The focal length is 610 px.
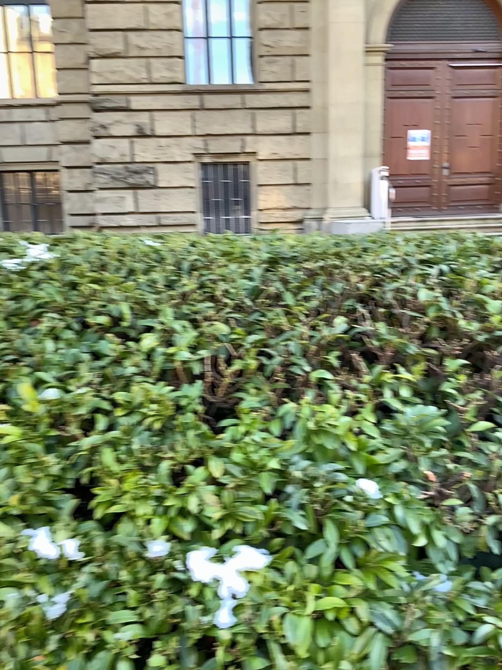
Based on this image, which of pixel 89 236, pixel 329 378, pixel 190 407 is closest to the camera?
pixel 190 407

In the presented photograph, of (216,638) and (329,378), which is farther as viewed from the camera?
(329,378)

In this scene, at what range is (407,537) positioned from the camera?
141 centimetres

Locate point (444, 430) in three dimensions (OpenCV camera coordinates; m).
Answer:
(0.56, 0.28, 1.76)

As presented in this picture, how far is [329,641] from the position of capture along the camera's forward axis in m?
1.24

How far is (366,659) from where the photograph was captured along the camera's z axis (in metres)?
1.24

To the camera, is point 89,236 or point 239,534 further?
point 89,236

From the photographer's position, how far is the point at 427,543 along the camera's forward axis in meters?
1.39

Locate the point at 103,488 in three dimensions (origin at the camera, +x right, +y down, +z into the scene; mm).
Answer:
(-356, 371, 1484)

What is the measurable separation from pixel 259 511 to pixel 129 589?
0.33 meters

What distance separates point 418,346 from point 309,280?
0.49 metres

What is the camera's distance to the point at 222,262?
2331mm

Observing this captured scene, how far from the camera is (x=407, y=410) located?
1655mm

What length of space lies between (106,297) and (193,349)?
37cm

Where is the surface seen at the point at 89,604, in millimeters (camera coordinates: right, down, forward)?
(-339, 564, 1286)

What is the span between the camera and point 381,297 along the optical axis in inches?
89.6

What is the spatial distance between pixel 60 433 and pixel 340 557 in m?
0.78

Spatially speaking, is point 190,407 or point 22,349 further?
point 22,349

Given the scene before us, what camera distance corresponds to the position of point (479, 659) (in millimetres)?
1215

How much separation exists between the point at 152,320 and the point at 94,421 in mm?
452

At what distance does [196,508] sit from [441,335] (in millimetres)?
1284

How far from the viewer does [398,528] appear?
4.66ft

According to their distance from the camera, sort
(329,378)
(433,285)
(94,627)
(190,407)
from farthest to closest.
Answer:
(433,285) → (329,378) → (190,407) → (94,627)
